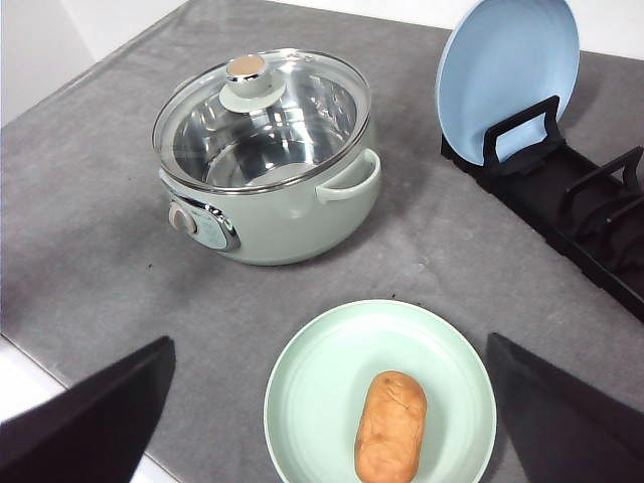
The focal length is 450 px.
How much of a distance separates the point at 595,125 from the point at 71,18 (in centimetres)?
149.5

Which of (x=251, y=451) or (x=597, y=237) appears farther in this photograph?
(x=597, y=237)

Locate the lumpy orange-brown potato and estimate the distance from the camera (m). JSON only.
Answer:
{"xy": [391, 426], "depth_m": 0.358}

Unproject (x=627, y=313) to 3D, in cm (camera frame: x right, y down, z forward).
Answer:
(28.6, 7.1, 44.1)

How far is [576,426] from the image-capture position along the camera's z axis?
85mm

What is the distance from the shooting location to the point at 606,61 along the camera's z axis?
26.91 inches

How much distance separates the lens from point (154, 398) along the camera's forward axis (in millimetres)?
109

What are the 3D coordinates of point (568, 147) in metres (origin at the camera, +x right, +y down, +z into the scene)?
(0.290, -0.113, 0.559)

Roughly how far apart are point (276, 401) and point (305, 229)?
168mm

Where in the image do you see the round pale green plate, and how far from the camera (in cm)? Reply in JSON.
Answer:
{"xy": [313, 382], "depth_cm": 43.3}

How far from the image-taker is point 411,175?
0.594 meters

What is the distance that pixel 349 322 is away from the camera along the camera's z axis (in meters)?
0.459

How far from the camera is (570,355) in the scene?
42.5cm

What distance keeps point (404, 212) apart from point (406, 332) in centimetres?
16.6

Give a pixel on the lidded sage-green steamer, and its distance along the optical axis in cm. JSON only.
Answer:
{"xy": [264, 162], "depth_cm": 58.2}

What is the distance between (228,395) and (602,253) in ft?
1.300

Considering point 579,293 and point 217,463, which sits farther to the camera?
point 579,293

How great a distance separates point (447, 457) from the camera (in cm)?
38.1

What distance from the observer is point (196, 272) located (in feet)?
1.779
